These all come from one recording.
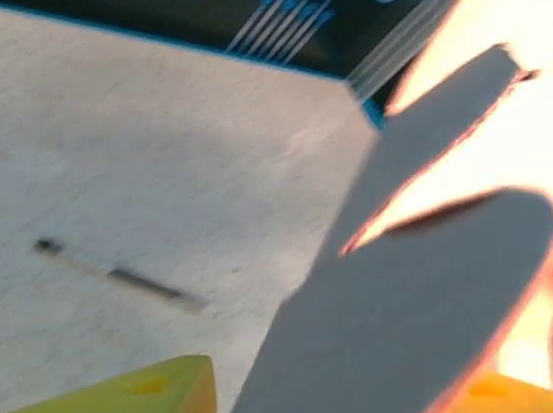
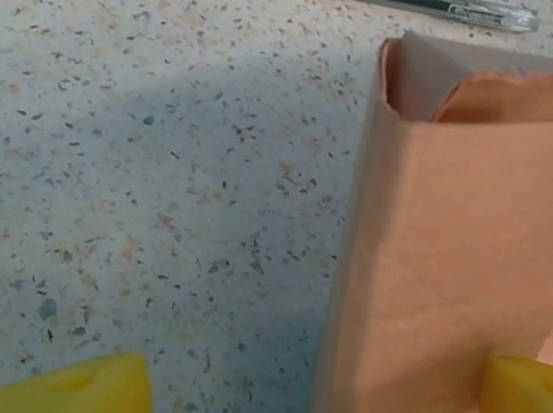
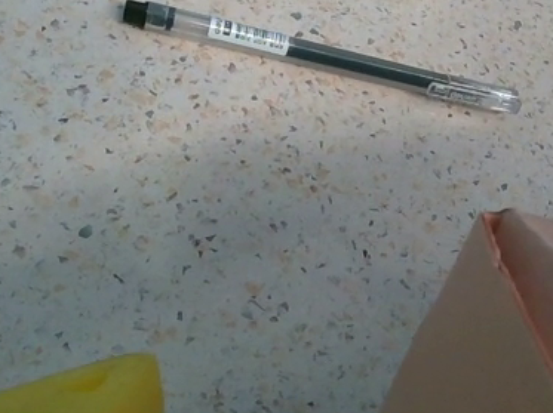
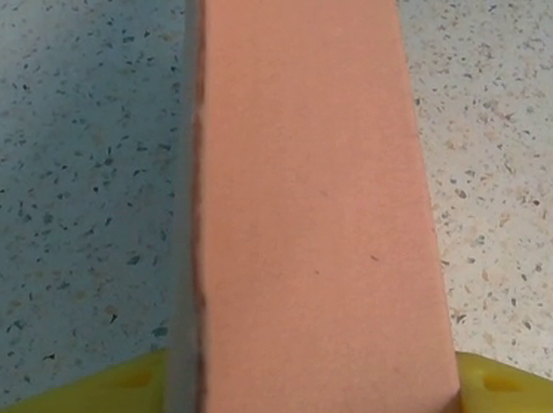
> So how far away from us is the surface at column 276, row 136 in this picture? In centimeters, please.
About 9.2 cm from the camera.
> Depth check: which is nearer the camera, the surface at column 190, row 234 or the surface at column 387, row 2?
It looks like the surface at column 190, row 234 is nearer.
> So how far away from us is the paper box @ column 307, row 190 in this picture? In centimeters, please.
Maybe 8.8 cm.
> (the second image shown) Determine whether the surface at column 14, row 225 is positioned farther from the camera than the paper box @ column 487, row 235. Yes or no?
yes
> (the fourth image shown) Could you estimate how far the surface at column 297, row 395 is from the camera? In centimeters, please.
Estimated at 7.4 cm.
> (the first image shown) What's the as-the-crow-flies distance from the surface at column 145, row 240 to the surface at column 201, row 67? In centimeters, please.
About 27.5 cm apart.
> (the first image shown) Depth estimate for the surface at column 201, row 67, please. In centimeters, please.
It's about 66.6 cm away.
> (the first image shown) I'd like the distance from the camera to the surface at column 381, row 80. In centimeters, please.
Approximately 90.9 cm.
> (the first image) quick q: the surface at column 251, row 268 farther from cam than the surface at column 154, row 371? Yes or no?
yes
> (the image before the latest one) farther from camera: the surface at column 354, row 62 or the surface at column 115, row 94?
The more distant is the surface at column 354, row 62.
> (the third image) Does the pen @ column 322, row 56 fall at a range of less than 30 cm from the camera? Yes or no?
yes
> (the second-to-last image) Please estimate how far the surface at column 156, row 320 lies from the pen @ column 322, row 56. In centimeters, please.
It's about 10.2 cm.
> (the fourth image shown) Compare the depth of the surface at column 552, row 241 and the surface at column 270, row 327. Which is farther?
The more distant is the surface at column 552, row 241.
